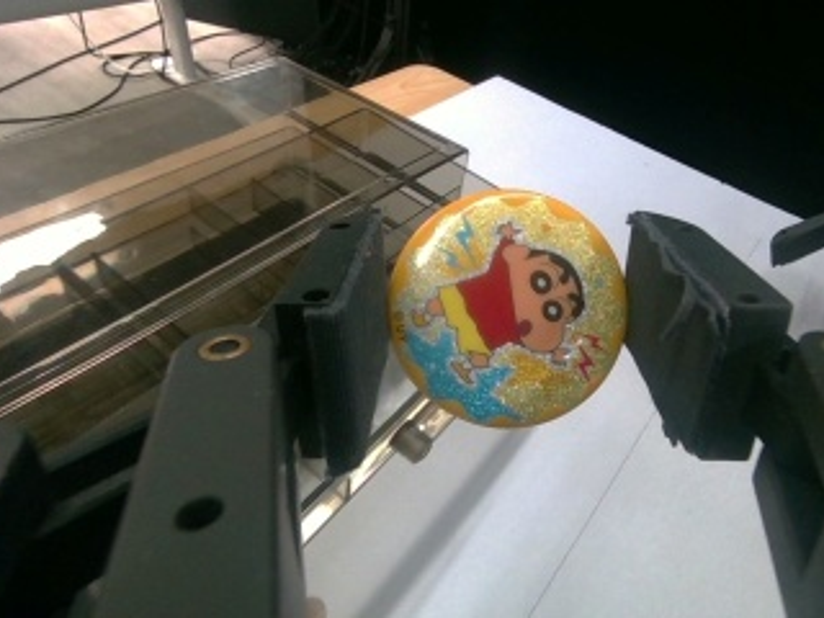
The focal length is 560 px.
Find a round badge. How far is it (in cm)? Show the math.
Position in the image: (508, 299)
Opposite edges: (507, 191), (507, 426)
Span in pixels = 426 - 191 = 235 px
Real span ≈ 3.9 cm
Distance from the camera = focal length · real span / span in pixels = 560 · 3.9 / 235 = 9.3 cm
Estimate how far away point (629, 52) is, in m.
0.833
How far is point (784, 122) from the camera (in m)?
0.736
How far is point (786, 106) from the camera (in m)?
0.727
